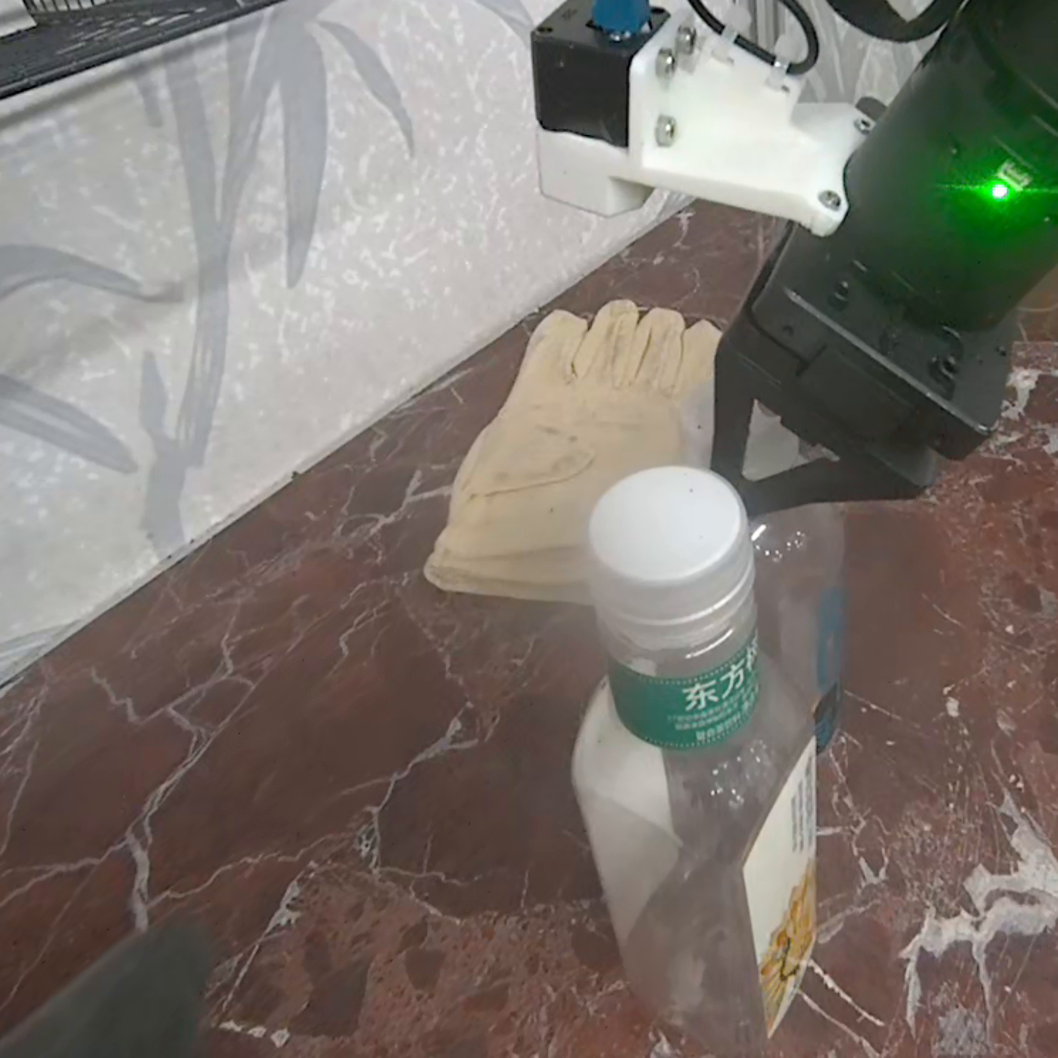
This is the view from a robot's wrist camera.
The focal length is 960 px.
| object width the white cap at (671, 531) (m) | 0.04 |
